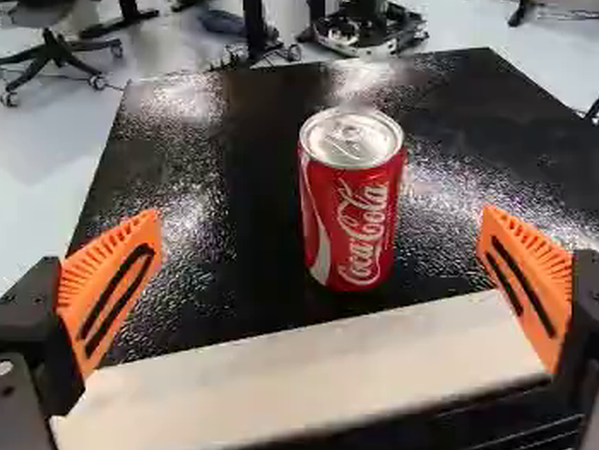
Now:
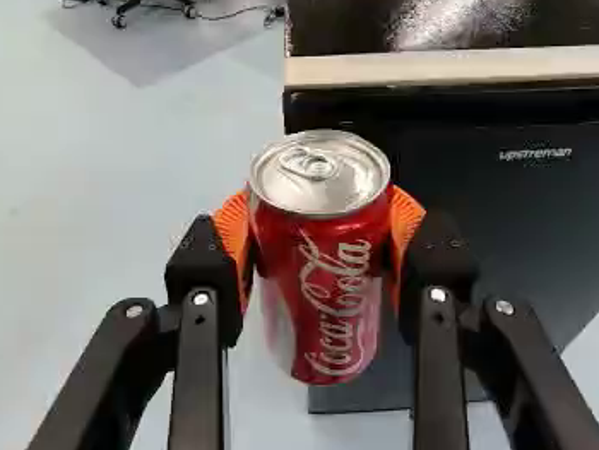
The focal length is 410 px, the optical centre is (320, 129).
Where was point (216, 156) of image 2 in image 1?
hidden
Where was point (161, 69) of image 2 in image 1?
[58, 156]
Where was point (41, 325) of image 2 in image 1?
out of view
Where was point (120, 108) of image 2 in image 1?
[0, 214]
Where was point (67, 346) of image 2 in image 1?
out of view
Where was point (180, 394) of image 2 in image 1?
on the gripper
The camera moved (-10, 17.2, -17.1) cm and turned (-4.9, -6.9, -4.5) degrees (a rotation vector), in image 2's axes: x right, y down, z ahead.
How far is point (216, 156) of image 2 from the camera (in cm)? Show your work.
In image 1: hidden, so can't triangulate
Estimated depth ≈ 144.8 cm
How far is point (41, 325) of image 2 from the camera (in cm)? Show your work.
In image 1: out of view, so can't triangulate
Estimated depth ≈ 98.8 cm
